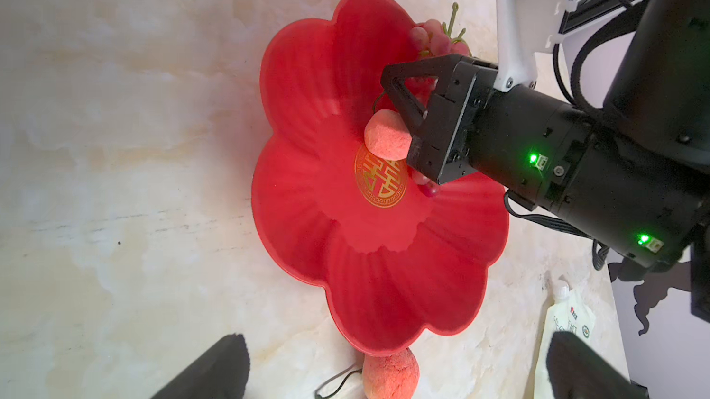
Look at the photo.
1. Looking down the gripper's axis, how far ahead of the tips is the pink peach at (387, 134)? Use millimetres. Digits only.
174
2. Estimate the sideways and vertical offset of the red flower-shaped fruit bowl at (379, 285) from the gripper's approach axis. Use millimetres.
left: 10 / down: 95
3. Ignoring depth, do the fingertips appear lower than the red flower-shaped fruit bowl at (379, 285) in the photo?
yes
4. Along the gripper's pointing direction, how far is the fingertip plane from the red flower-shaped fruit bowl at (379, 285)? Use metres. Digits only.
0.121
